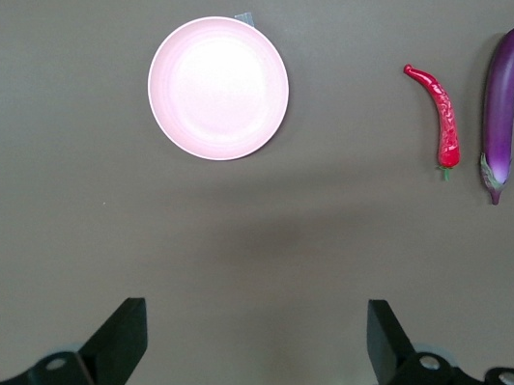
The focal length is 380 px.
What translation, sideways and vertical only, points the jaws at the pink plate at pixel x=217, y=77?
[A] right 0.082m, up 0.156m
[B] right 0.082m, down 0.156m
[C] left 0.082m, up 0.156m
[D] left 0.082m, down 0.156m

[C]

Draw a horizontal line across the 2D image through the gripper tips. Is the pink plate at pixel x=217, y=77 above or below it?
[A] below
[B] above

[B]

